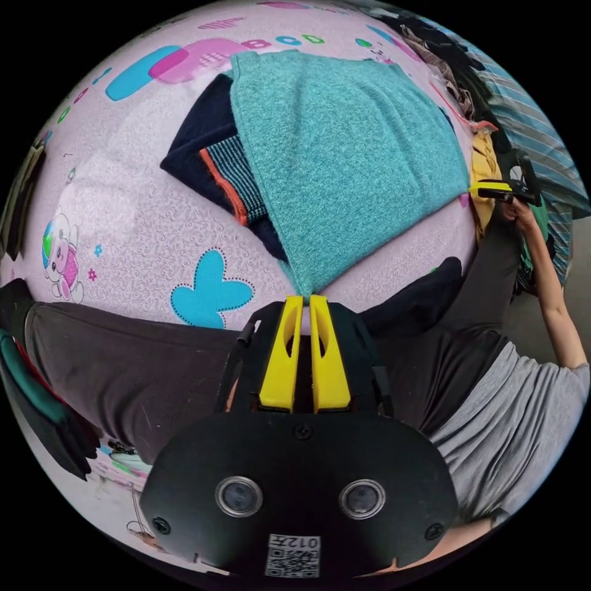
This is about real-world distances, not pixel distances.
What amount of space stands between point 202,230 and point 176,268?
2.14 inches

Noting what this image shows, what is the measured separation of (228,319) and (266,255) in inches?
3.79

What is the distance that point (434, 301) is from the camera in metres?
0.304

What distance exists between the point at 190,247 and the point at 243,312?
0.343ft

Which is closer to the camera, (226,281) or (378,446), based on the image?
(378,446)

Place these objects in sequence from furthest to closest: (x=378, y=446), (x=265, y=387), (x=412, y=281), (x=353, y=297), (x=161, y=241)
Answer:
(x=412, y=281)
(x=353, y=297)
(x=161, y=241)
(x=265, y=387)
(x=378, y=446)

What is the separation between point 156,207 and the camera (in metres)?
0.143

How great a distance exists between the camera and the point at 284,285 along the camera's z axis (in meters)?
0.226

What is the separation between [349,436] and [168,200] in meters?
0.249

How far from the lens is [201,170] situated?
131mm

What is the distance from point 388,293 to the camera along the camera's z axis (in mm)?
291

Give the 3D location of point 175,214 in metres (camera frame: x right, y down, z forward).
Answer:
(-0.137, -0.097, 0.155)

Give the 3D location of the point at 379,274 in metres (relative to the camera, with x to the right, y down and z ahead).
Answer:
(0.140, -0.042, 0.271)

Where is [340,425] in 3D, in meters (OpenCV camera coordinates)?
(0.015, 0.042, 0.048)

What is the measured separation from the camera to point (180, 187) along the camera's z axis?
0.480 feet

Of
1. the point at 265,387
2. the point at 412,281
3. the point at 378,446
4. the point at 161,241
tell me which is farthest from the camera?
the point at 412,281

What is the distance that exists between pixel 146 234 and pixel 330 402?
23.9cm

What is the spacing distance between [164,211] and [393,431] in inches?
10.15

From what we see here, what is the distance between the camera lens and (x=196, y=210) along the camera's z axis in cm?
16.2

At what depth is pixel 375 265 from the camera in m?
0.263

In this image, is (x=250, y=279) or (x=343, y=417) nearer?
(x=343, y=417)

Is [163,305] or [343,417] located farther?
[163,305]

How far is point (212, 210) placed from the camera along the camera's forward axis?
169mm
